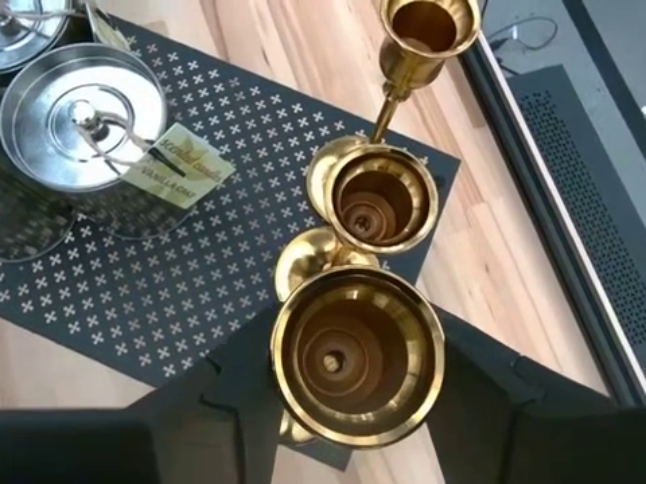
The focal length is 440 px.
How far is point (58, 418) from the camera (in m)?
0.034
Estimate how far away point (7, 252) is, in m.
0.254
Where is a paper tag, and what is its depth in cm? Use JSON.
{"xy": [181, 170], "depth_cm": 20.1}
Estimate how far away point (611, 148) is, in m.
1.415
